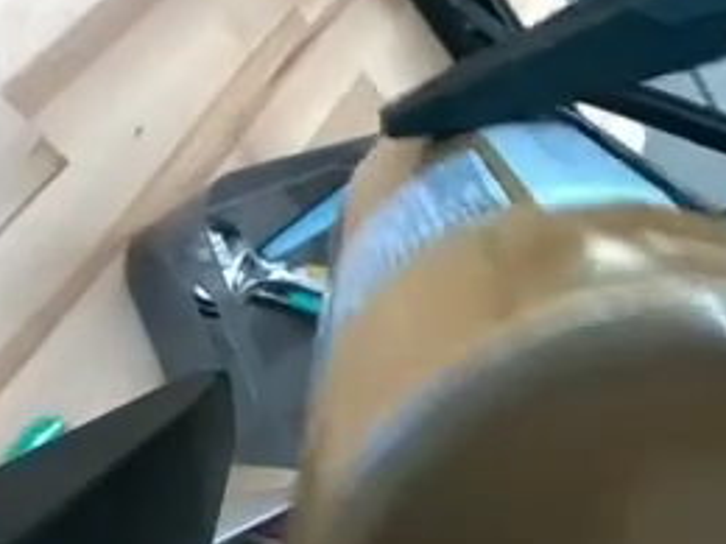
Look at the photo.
Prompt: Less than 20 centimetres from the camera: is that where point [255, 263] is? True or false?
Response: False.

Prompt: Give an estimate of the distance between point [699, 272] and point [255, 263]. Measure in cm. Digits only.
Response: 41.0

Prompt: Can you tell how far point [699, 272] is from the camera? Measure in cm. Digits only.
Response: 6.4

Prompt: For this image, determine the depth of point [677, 297]. Measure in cm. Digits only.
Response: 6.1

Prompt: Which object, point [294, 9] or point [65, 196], has more distance to the camera?
Response: point [294, 9]

